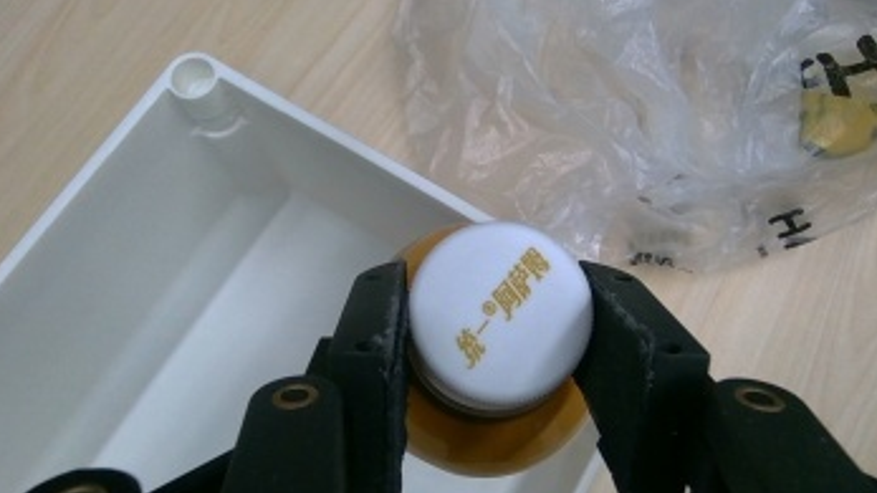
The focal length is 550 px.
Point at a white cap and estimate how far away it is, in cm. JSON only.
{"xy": [499, 297], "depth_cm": 8.9}
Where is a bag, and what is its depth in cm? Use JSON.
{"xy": [681, 115], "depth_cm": 23.4}
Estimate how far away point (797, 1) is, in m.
0.209
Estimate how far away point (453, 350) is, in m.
0.087
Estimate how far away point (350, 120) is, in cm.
28.1
